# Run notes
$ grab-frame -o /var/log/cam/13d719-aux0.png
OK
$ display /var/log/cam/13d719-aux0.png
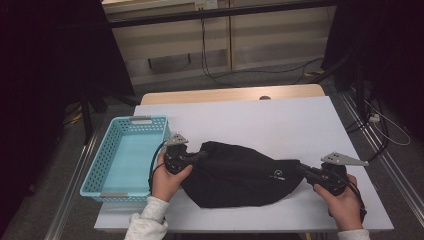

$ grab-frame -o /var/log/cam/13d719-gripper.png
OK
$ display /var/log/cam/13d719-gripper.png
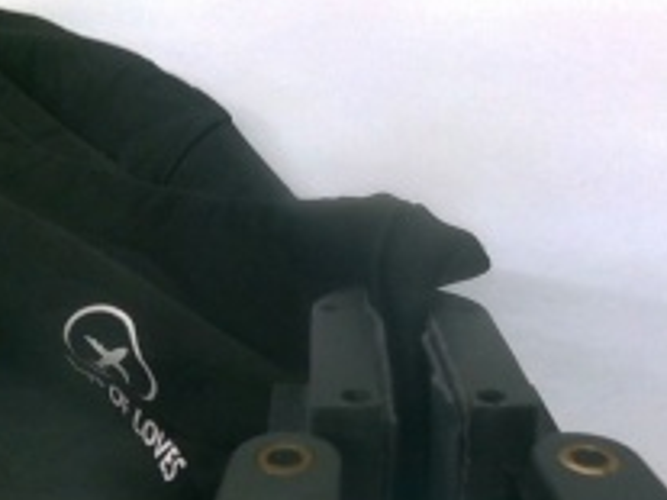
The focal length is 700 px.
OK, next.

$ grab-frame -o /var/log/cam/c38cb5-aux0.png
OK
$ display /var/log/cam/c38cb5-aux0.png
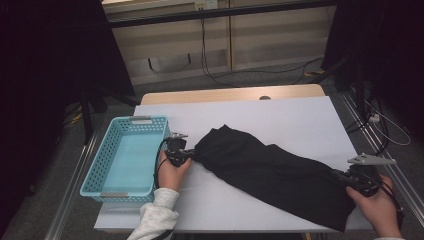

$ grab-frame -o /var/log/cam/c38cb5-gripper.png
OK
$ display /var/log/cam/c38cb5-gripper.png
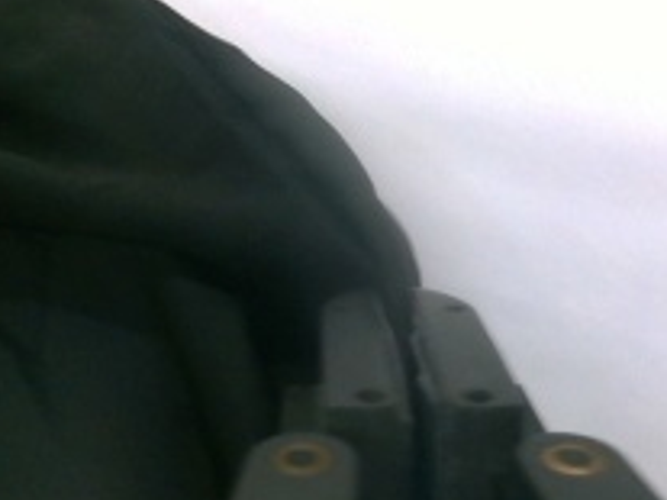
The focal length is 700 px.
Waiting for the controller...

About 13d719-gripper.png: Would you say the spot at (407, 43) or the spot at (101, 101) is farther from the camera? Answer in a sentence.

The spot at (407, 43) is further.

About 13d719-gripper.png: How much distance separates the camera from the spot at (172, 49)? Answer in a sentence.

Its depth is about 11.7 in.

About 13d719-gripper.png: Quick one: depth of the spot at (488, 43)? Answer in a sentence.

Its depth is about 10.0 in.

